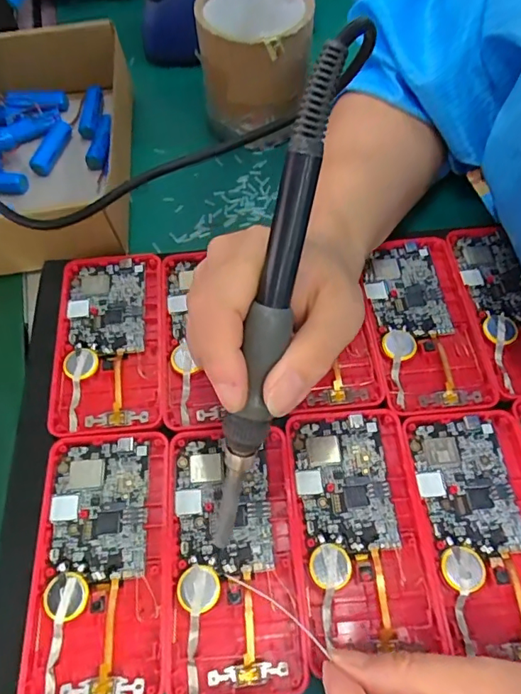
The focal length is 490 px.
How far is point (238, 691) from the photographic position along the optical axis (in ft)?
0.691

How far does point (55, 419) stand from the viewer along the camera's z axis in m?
0.267

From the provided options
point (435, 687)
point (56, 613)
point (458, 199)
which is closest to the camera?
point (435, 687)

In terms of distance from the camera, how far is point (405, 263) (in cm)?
32.1

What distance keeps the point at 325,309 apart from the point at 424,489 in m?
0.118

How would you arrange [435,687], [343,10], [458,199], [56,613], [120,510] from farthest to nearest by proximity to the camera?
1. [343,10]
2. [458,199]
3. [120,510]
4. [56,613]
5. [435,687]

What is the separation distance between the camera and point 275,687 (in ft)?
0.691

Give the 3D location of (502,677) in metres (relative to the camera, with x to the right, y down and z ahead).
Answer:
(0.085, 0.116, 0.171)

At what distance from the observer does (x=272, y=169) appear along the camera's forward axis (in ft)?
1.264

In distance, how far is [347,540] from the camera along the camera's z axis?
0.239 metres

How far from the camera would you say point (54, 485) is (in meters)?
0.251

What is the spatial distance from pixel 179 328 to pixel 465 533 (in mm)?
192

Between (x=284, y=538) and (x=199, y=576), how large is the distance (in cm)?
4.5

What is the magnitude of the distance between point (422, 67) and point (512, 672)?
297 millimetres

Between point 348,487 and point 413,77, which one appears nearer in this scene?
point 348,487

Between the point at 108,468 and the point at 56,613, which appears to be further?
the point at 108,468

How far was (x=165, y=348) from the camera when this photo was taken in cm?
29.2

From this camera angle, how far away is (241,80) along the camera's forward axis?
34.3 centimetres

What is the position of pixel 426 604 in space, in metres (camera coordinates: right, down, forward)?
(0.077, 0.120, 0.228)

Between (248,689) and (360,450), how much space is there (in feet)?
0.396

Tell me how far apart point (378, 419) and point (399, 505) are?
47 millimetres

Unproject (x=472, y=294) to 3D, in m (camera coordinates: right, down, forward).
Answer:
(0.134, -0.033, 0.309)

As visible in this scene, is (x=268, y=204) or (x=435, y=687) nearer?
(x=435, y=687)
